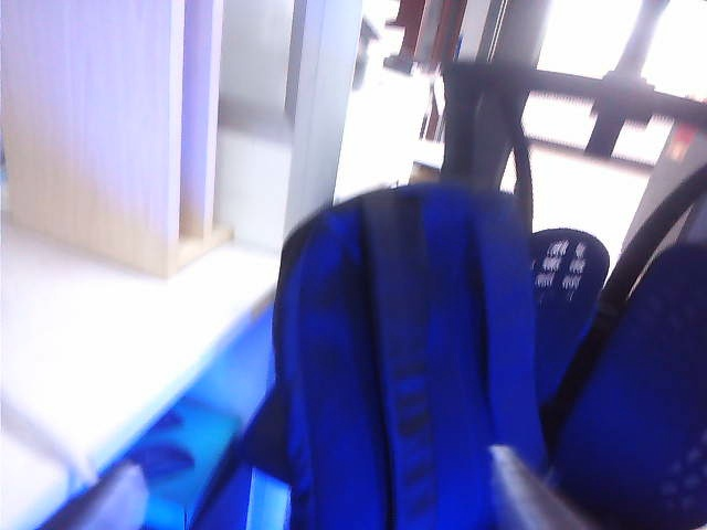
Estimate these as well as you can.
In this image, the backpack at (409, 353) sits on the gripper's right.
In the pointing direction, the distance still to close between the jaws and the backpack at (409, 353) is 10.7 inches.
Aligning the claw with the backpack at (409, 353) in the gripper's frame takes 1.8 inches right and 7.6 inches down.
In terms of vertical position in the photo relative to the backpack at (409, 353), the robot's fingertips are further down.
